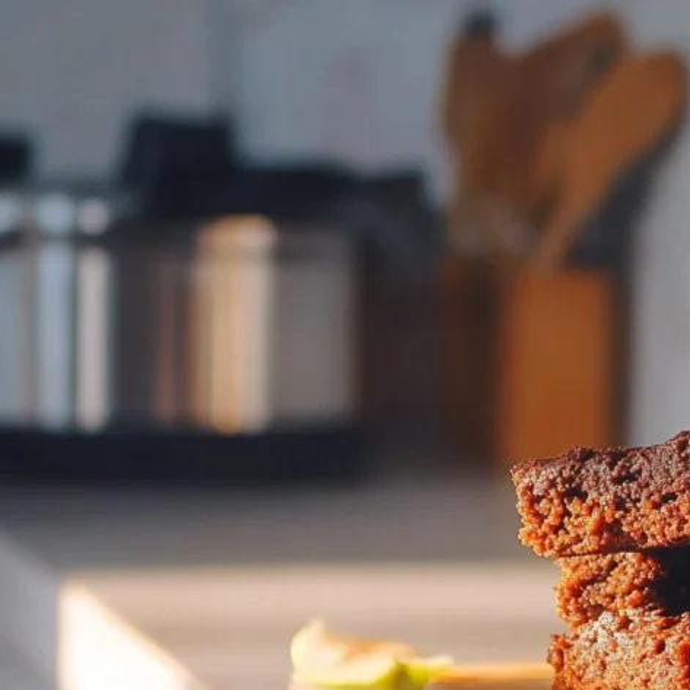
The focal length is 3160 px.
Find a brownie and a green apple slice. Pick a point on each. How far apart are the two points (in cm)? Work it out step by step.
Brownie: pixel (667, 495), depth ≈ 77.3 cm
Green apple slice: pixel (361, 663), depth ≈ 86.0 cm
Difference across the image ≈ 9.6 cm
Depth difference = 86.0 − 77.3 = 8.7 cm
Distance = √(difference across the image² + depth difference²) = √(9.6² + 8.7²) = 13.0 cm
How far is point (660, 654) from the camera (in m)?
0.76
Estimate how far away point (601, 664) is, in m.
0.78
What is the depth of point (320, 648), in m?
0.87
